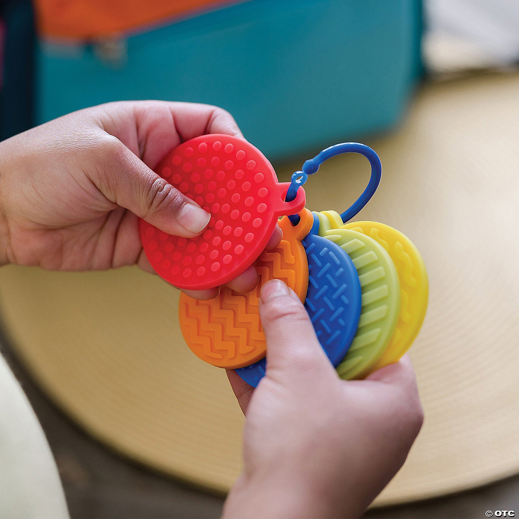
**How far off is the green textured disc at (372, 296) from the blue plastic ring clip at (327, 154)? (in inches)**
2.2 in

**Give me the range from the camera to the red textured disc at (227, 205). (in inches)**
12.1 in

**Between the blue textured disc at (325, 300) and the fidget toy set at (308, 259), how far is it? (in inches)**
0.8 in

**camera to the fidget toy set distance pls
(in inches)**
11.6 in

**Estimate how far from the lens the blue plastic ring clip is. (in inches)**
11.0 in

